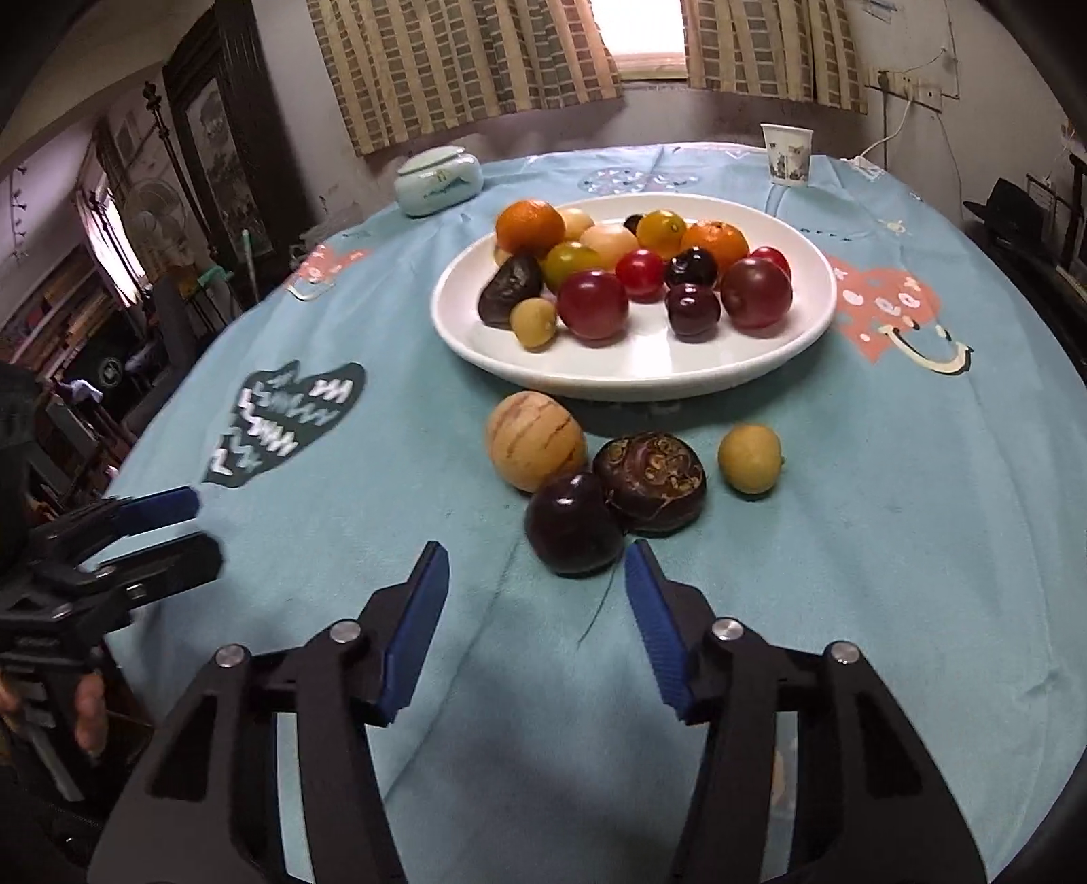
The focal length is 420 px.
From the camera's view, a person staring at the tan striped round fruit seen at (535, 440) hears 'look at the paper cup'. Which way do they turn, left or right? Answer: Right.
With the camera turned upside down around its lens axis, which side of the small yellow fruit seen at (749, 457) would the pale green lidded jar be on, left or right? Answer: Right.
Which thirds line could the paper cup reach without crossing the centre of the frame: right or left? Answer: Right.
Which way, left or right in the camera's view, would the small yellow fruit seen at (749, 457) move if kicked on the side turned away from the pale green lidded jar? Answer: Left.
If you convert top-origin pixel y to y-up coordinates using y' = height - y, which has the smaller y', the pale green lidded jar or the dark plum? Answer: The dark plum.
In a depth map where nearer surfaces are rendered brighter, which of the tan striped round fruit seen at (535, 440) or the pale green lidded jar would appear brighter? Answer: The tan striped round fruit.
